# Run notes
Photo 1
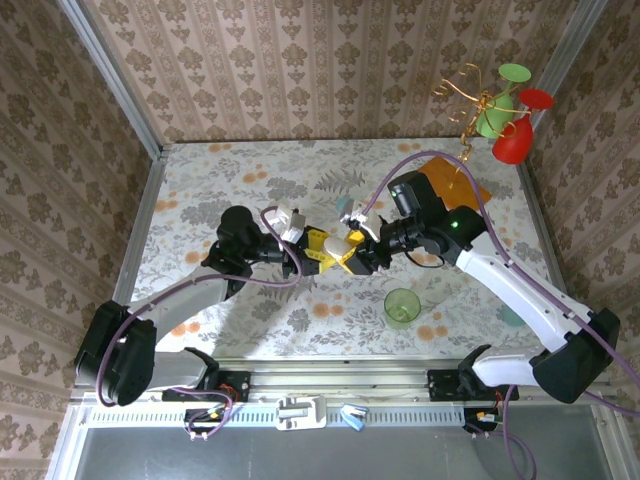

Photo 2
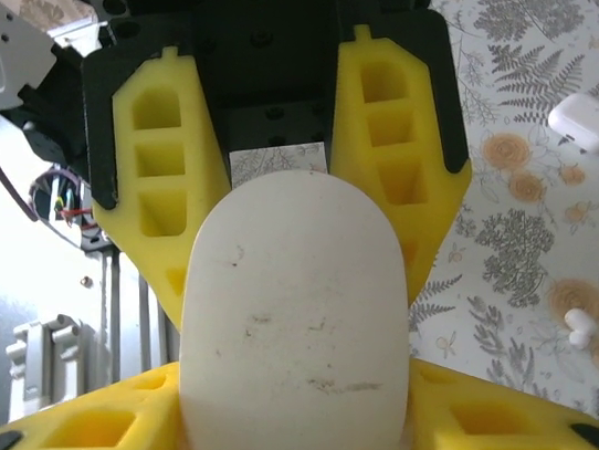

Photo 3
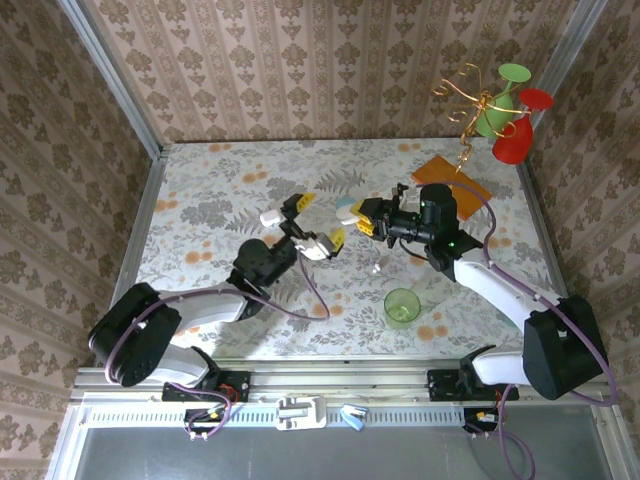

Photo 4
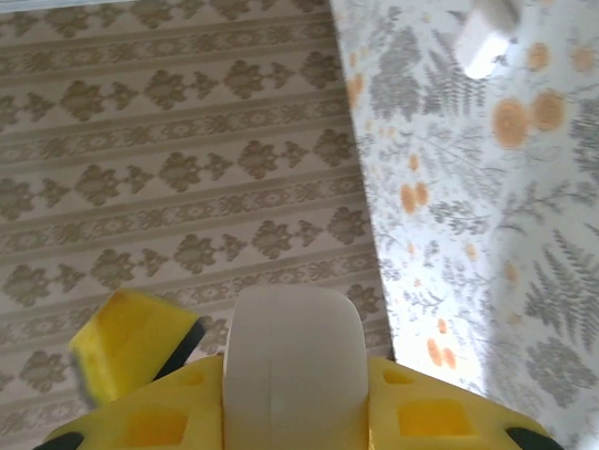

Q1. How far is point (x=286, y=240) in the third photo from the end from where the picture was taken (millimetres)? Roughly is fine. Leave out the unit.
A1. 77

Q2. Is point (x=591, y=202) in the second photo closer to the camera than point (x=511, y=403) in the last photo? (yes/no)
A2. Yes.

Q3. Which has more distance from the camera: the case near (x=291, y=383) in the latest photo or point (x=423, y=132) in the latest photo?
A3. point (x=423, y=132) in the latest photo

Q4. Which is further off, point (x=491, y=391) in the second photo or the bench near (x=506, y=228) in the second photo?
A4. bench near (x=506, y=228) in the second photo

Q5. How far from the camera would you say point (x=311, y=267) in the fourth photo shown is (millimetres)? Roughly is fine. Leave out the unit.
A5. 773

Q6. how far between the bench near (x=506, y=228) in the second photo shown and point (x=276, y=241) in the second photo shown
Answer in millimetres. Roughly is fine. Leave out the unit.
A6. 341

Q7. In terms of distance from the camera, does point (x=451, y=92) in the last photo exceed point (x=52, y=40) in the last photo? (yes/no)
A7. No.

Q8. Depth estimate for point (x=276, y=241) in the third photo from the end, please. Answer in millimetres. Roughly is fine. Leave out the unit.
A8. 77

